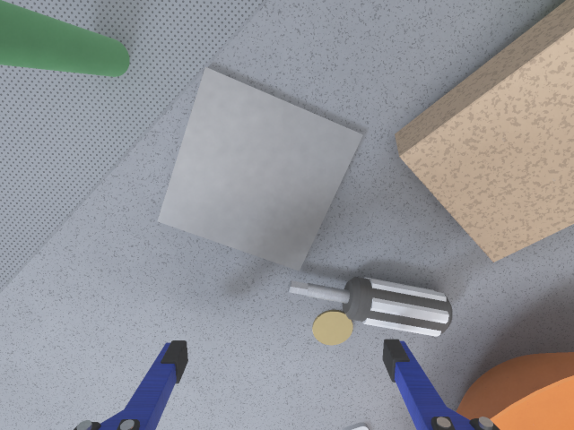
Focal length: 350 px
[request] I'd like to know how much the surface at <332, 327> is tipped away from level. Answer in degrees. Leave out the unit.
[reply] 0
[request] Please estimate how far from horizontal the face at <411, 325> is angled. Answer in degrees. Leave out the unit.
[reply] 9
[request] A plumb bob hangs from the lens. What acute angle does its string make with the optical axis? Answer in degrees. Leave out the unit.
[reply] 19
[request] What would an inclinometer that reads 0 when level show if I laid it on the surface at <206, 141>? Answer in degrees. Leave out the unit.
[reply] 0
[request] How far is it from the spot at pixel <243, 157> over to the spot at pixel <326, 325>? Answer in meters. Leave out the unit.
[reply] 0.12
